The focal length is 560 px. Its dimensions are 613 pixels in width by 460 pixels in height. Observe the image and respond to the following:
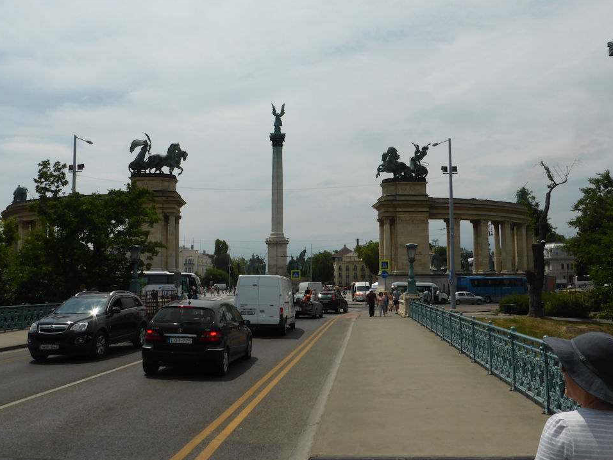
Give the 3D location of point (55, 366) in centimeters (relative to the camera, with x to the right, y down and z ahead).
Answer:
(-599, 324, 1340)

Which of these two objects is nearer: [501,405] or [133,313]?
[501,405]

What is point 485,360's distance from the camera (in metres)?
11.7

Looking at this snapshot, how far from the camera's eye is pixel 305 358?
1512 cm

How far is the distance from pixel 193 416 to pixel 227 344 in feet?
13.1

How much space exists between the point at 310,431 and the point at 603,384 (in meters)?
5.50

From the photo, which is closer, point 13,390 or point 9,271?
point 13,390

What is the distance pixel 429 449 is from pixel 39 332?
11.0 metres

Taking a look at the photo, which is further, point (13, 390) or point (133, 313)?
point (133, 313)

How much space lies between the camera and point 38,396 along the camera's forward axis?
951 centimetres

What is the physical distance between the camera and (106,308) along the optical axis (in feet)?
50.1

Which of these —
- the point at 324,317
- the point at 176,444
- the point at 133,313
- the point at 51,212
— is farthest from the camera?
the point at 324,317

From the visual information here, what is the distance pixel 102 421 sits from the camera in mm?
7769

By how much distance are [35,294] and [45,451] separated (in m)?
24.8

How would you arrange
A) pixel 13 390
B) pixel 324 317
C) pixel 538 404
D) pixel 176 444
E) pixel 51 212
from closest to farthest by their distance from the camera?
1. pixel 176 444
2. pixel 538 404
3. pixel 13 390
4. pixel 51 212
5. pixel 324 317

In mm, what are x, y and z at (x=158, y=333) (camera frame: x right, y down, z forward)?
(-3094, 2165, 11671)

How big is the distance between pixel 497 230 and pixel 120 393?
230 feet

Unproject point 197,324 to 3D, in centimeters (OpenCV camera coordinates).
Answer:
(-230, 199, 1178)

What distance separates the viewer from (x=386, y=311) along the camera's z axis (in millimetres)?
41005

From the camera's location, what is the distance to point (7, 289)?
91.2 feet

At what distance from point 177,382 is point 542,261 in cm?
2794

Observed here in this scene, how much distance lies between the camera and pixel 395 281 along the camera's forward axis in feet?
202

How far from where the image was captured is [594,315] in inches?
1457
